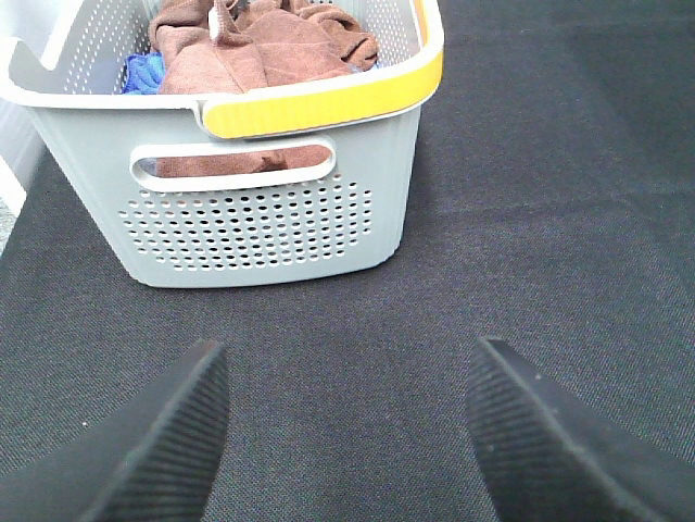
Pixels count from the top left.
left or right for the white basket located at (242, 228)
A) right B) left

B)

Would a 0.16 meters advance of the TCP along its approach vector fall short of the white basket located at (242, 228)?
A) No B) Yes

B)

